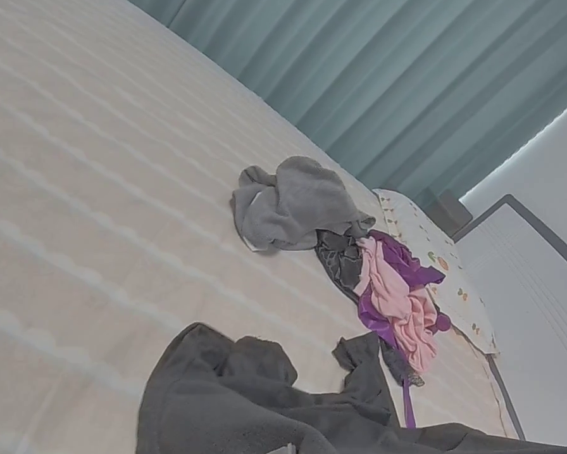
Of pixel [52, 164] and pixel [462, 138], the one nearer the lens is pixel [52, 164].
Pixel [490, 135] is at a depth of 1.519 m.
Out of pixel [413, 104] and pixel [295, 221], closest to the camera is pixel [295, 221].
